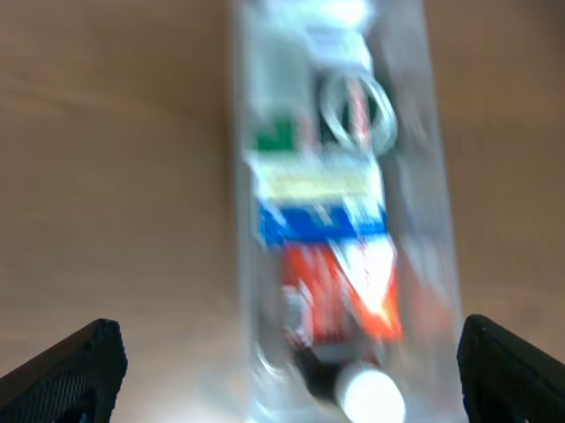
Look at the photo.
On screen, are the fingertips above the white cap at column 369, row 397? yes
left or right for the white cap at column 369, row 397 right
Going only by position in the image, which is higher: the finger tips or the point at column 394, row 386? the finger tips
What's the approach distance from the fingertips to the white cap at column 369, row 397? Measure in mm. 107
